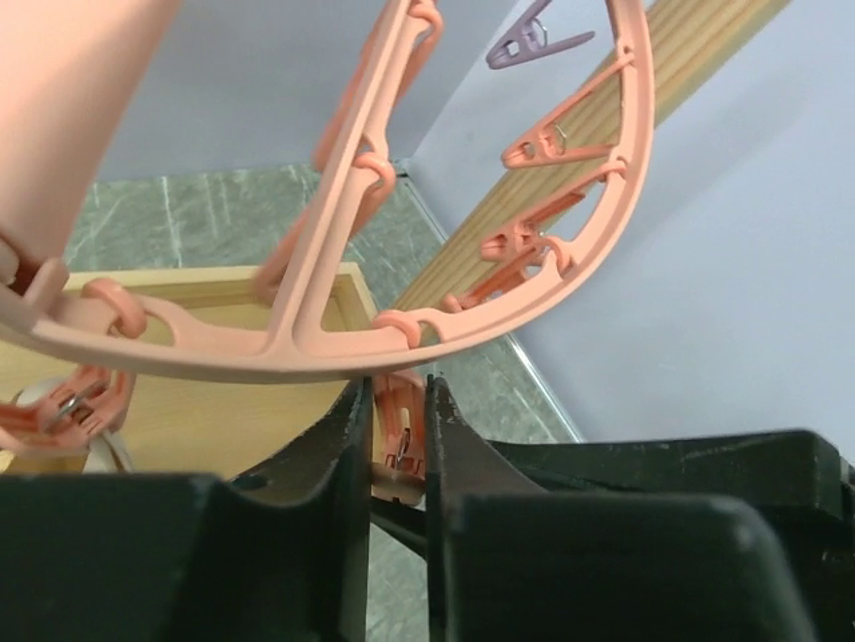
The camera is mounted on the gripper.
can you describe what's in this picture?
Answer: a dark gripper is holding a pink clip on a pink plastic hanging rack with more clips, with a shallow wooden tray and a grey-green marbled surface behind it.
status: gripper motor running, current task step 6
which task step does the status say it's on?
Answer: it's on task step 6.
How far would my fingertips travel in a straight line to get to the pink clip @ 398,431?
Answer: 1.3 cm
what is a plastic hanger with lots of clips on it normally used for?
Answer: hanging up laundry to dry
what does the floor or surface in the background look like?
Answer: grey-green with a marble-like pattern
